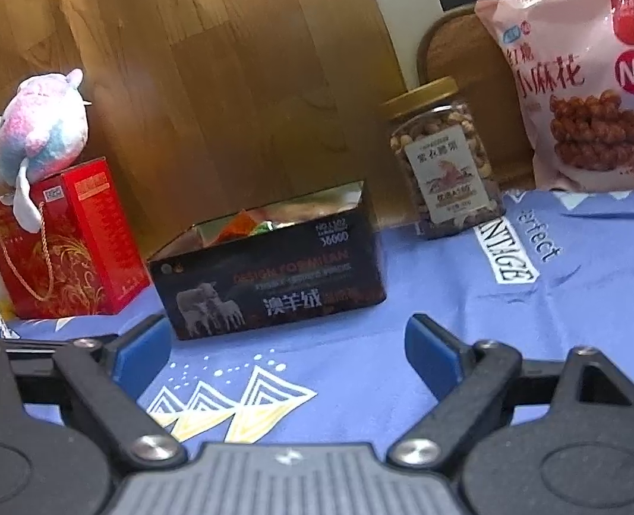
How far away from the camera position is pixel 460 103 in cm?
42.8

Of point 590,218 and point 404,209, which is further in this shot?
point 404,209

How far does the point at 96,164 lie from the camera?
544mm

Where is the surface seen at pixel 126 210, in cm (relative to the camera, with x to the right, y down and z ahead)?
(-29.0, -6.8, 62.8)

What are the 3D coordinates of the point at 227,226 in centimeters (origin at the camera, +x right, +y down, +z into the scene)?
(-9.4, -3.2, 45.8)

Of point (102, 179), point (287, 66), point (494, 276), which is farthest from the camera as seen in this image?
point (102, 179)

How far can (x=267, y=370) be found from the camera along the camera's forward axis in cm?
32.5

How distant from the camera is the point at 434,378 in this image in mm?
107

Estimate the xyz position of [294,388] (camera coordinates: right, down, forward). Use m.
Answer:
(-0.015, 0.090, 0.295)

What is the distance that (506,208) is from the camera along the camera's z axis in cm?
45.5

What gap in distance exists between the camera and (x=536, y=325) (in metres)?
0.257

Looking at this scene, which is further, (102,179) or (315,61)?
(102,179)

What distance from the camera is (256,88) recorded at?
1.723 feet

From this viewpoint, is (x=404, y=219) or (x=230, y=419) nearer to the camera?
(x=230, y=419)

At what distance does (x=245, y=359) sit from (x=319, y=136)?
1.034 feet

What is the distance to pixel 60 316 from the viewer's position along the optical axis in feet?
1.849

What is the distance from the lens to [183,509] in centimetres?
4.4

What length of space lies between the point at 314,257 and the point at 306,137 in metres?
0.238

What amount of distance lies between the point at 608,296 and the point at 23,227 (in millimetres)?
621

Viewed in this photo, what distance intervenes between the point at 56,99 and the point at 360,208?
1.398 ft

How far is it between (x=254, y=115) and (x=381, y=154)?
0.557 ft

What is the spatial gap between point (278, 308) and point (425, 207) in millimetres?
193

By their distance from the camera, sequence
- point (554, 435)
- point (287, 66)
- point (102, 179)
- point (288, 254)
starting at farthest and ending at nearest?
point (102, 179) → point (287, 66) → point (288, 254) → point (554, 435)
